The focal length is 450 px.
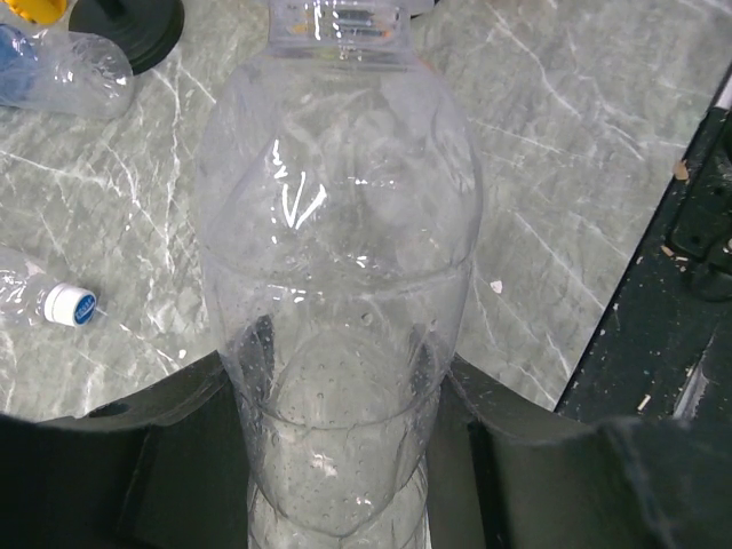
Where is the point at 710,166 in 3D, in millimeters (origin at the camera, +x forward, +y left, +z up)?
(318, -248, 80)

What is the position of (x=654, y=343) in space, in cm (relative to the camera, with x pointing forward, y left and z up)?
(30.0, -19.6, -4.5)

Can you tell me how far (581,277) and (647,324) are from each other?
53mm

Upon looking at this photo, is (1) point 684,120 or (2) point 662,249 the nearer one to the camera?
(2) point 662,249

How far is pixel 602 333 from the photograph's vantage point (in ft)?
1.01

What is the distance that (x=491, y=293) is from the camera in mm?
324

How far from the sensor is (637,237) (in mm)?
319

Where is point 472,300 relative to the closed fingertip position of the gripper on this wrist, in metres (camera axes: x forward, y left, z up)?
(0.175, -0.084, 0.001)

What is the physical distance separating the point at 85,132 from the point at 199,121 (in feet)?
0.37

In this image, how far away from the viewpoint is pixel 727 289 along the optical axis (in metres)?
0.30

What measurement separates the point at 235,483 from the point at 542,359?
26.0 centimetres

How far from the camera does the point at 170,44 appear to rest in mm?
409

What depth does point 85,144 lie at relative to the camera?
40.2 centimetres

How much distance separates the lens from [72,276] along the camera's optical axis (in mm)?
374

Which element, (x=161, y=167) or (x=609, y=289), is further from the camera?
(x=161, y=167)

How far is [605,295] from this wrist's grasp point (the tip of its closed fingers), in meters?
0.24

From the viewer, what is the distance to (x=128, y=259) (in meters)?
0.37

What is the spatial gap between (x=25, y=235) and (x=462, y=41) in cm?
41.3

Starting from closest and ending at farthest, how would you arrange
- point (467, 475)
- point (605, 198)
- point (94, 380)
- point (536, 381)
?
point (467, 475) → point (536, 381) → point (605, 198) → point (94, 380)

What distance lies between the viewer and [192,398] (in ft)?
0.27

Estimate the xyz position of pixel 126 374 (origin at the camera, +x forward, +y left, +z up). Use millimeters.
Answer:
(348, 187, -76)

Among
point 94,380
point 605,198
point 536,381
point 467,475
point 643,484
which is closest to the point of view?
point 643,484

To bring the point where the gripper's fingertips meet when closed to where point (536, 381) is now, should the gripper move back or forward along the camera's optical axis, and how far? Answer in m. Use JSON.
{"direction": "forward", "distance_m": 0.158}

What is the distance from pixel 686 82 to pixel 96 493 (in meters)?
0.44

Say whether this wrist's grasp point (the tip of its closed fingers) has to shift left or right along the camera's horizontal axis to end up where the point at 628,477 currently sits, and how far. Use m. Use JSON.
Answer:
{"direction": "right", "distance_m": 0.026}

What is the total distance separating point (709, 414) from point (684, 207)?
0.462 ft

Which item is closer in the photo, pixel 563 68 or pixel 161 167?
pixel 563 68
